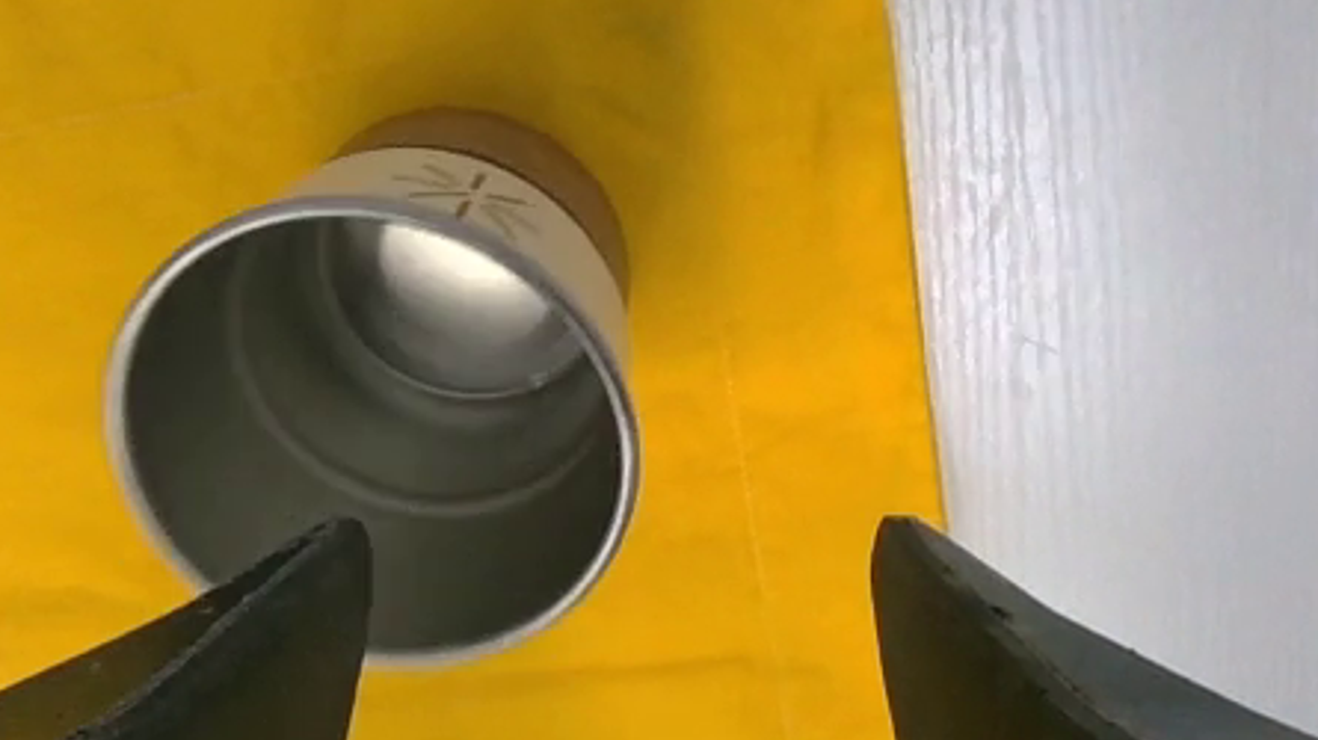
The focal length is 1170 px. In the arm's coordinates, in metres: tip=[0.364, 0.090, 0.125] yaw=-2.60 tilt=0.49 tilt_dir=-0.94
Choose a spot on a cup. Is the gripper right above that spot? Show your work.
Cup: at (371, 442)
Spot straight below the gripper: (625, 463)
Error right in the picture ≈ -0.051 m
Error up in the picture ≈ -0.021 m
Picture right, in the arm's axes = (cos(yaw), sin(yaw)) = (cos(-2.60), sin(-2.60)) = (-0.857, -0.516)
Picture up, in the arm's axes = (-sin(yaw), cos(yaw)) = (0.516, -0.857)
Move = error right * picture right + error up * picture up = -0.051 * (-0.857, -0.516) + (-0.021) * (0.516, -0.857) = (0.033, 0.044) m
New position = tip + move = (0.364, 0.090) + (0.033, 0.044) = (0.397, 0.134) m
Distance to move = sqrt(0.033^2 + 0.044^2) = 0.055 m
Lined up (within 0.02 m)? 0.055 >= 0.02, so no
